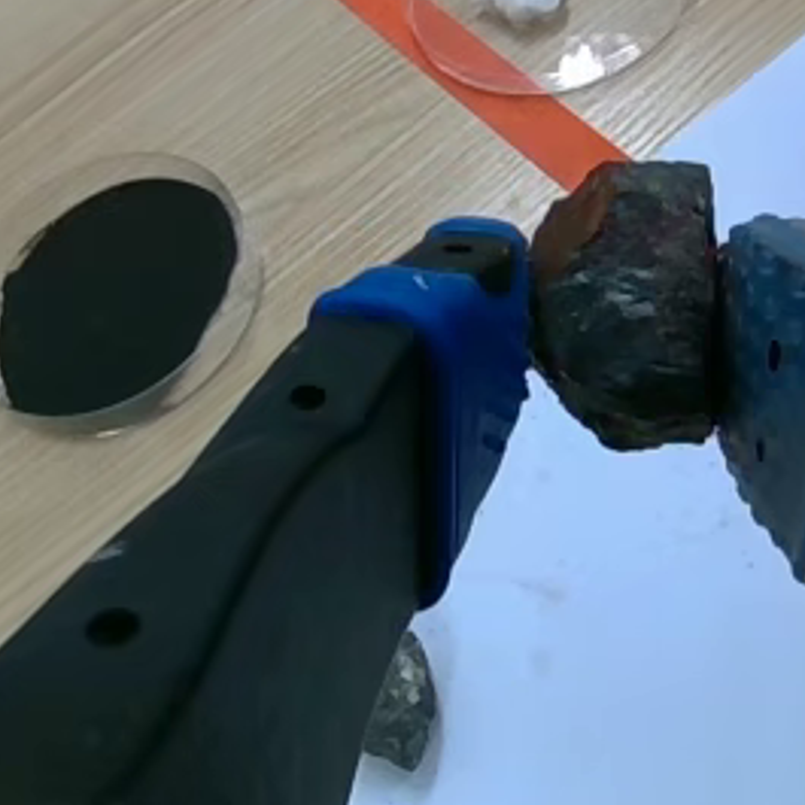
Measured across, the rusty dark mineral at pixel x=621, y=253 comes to 22 millimeters.
